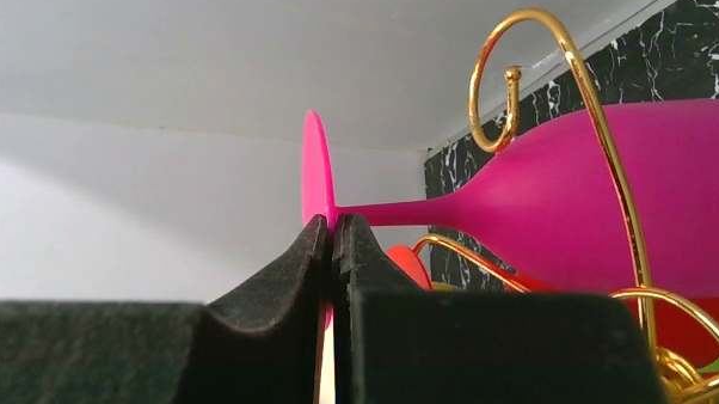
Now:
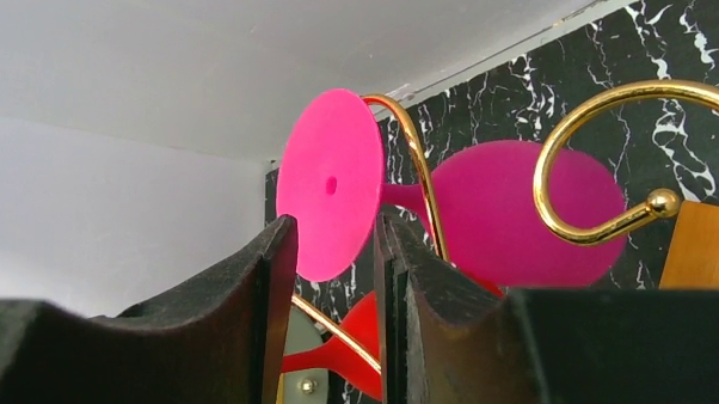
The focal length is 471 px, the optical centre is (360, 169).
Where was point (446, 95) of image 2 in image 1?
[613, 47]
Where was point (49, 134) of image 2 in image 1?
[233, 142]
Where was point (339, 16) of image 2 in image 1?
out of view
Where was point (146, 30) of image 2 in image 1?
[300, 32]
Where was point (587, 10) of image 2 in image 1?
out of view
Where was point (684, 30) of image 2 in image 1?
out of view
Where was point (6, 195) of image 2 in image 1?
[206, 197]
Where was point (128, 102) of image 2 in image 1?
[293, 104]
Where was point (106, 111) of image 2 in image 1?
[276, 116]
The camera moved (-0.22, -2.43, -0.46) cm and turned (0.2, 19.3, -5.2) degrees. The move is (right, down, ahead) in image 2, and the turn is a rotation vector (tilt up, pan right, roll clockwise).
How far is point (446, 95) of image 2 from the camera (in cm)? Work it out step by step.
Same point in image 1: (613, 47)
Lens distortion: small
Without the rotation = (613, 47) rotated by (-0.2, -19.3, 5.2) degrees = (443, 76)
Disparity in y = 76 − 95 = -19 px
Pixels from centre = 76 − 169 = -93 px
Depth = (focal length × move down − pixels from centre × move ahead) / disparity = (471 × (-2.43) − (-93) × (-0.46)) / (-19) = (-1144.53 − 42.78) / (-19) = -1187.31 / (-19) = 62.5 cm
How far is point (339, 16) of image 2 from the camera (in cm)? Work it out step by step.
Same point in image 1: out of view, so can't triangulate
Depth by eye ≈ 52.9 cm
